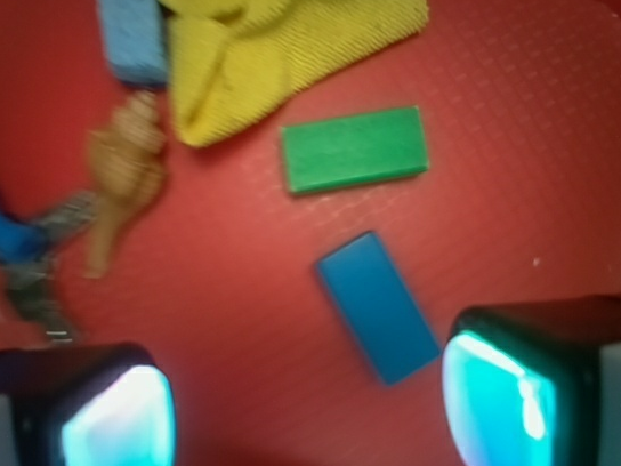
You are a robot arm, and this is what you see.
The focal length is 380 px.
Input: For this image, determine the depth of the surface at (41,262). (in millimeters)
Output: 168 millimeters.
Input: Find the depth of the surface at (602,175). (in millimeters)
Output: Depth: 178 millimeters.
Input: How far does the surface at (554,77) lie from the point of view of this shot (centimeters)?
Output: Approximately 17.9 centimeters.
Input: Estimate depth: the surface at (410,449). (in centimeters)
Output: I'd say 17.0 centimeters.
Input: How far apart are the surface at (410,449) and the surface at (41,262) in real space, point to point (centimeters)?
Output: Roughly 19.2 centimeters in a straight line.
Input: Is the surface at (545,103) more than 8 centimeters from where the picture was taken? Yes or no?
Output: Yes.
